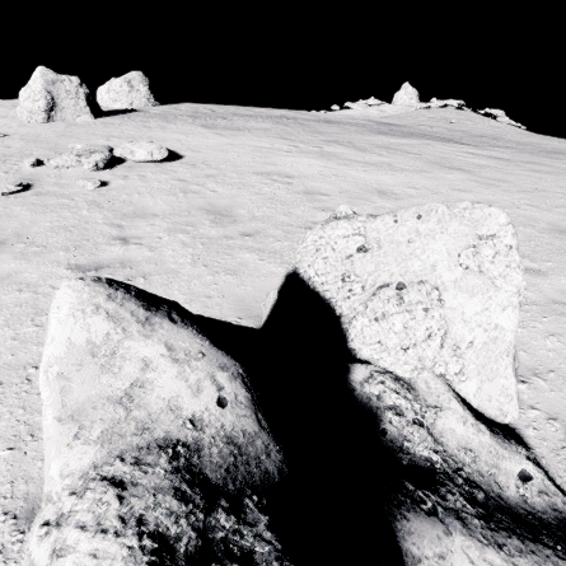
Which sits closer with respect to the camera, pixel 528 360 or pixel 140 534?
pixel 140 534

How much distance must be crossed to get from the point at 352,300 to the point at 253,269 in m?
3.01

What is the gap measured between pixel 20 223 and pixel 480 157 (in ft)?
47.4

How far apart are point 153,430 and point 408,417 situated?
2.38m

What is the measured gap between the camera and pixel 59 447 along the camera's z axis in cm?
161

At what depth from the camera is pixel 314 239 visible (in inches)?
185

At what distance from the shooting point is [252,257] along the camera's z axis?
24.1 feet

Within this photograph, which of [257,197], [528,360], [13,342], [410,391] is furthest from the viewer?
[257,197]

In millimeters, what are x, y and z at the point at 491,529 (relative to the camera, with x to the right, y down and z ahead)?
(1405, 1637, 2740)

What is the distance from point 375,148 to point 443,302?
12.8m

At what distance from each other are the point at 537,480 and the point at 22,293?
7067mm

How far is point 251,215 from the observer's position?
8962 millimetres

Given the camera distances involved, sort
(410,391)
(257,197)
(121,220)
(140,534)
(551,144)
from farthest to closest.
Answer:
(551,144) → (257,197) → (121,220) → (410,391) → (140,534)

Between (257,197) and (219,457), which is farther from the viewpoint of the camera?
(257,197)

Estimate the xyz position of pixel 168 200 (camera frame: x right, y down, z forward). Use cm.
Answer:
(-268, -201, 989)

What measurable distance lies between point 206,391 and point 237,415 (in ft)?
0.62

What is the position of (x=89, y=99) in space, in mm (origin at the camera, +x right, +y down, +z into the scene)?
(-9118, -8818, 19781)

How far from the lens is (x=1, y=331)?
232 inches

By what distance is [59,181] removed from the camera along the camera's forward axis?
1129 centimetres

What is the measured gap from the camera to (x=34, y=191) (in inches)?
418

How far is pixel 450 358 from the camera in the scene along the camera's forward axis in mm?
3919

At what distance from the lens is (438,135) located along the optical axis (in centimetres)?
1969

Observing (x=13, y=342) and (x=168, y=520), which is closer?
(x=168, y=520)
